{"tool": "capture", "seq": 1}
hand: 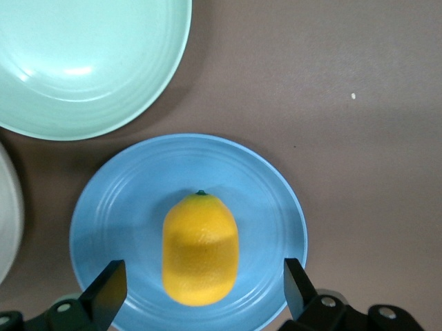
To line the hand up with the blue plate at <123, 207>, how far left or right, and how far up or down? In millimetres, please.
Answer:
72 mm left / 18 mm up
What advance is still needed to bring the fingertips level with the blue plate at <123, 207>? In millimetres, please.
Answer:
65 mm
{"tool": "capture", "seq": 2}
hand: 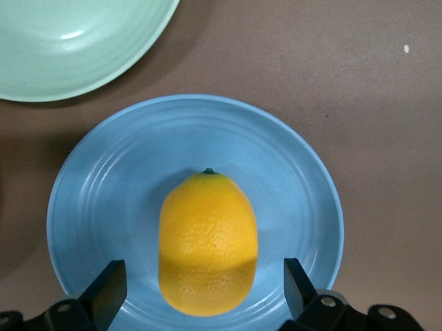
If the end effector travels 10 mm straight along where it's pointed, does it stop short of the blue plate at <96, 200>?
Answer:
Yep
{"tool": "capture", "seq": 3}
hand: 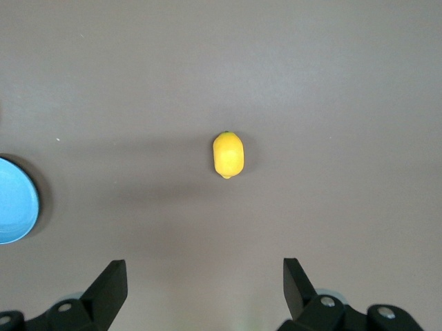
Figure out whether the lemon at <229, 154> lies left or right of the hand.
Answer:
Right
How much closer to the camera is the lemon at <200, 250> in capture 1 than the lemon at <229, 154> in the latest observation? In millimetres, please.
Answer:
312 mm
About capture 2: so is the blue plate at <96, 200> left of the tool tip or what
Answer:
Yep
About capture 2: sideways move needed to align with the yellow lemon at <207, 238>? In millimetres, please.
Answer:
3 mm right
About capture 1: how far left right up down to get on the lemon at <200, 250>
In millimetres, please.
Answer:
4 mm left / 1 mm up
